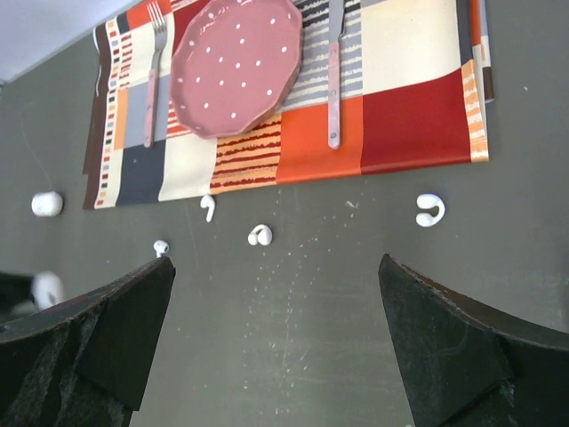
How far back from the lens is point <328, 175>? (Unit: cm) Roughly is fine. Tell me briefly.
About 35 cm.
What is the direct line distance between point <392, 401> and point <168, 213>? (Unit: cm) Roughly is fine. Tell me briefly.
Around 33 cm.
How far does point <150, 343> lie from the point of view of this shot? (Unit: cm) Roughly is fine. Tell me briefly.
About 12 cm from the camera.
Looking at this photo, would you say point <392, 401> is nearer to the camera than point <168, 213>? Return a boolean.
True
